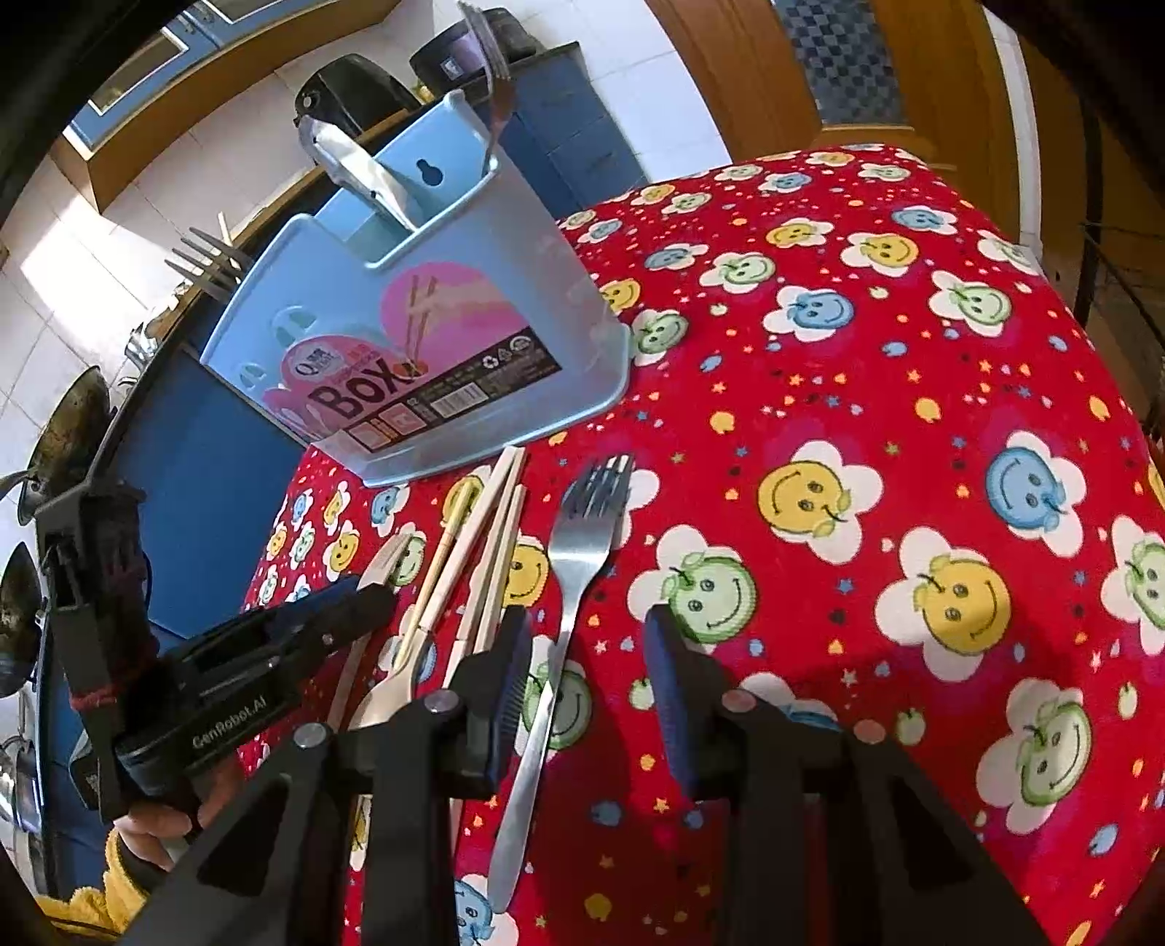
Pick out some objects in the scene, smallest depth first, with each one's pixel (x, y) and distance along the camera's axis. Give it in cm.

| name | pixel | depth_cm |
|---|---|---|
| light blue plastic box | [328, 272] | 12.5 |
| silver metal fork | [584, 530] | 15.4 |
| wooden chopstick | [463, 644] | 15.6 |
| wooden spoon | [393, 693] | 15.6 |
| wooden chopstick | [492, 607] | 15.9 |
| wooden chopstick | [469, 534] | 18.3 |
| wooden chopstick | [457, 512] | 19.4 |

